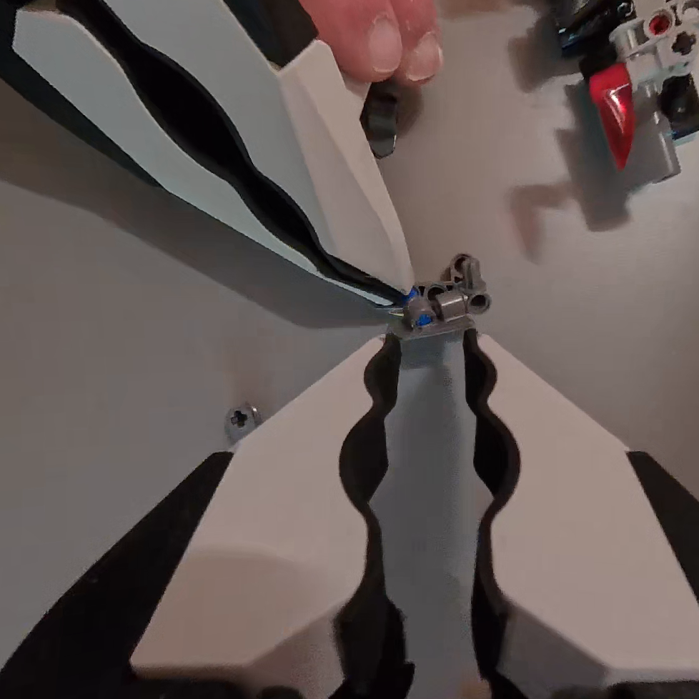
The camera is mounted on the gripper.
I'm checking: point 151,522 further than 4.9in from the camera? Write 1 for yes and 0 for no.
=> 0
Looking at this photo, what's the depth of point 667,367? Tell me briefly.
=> From the lens, point 667,367 is about 15.9cm away.
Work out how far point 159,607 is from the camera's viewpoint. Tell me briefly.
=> Point 159,607 lies at roughly 7.1cm from the camera.
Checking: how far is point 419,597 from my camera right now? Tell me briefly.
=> From the lens, point 419,597 is about 16.6cm away.
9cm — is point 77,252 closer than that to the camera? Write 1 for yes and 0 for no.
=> 0
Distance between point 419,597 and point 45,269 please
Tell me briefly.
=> Measured point to point, point 419,597 and point 45,269 are 14.9cm apart.
